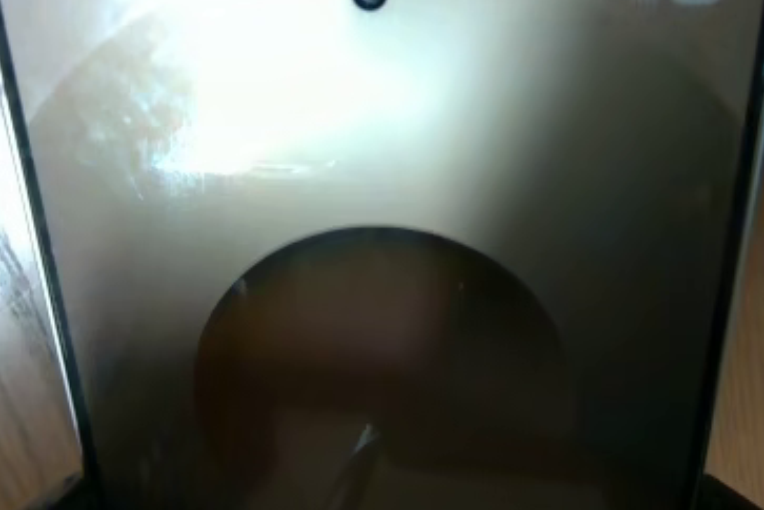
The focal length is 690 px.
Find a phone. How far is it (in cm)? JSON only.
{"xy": [392, 144], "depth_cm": 7.3}
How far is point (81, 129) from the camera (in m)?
0.07
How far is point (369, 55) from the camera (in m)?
0.07
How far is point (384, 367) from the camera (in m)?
0.08
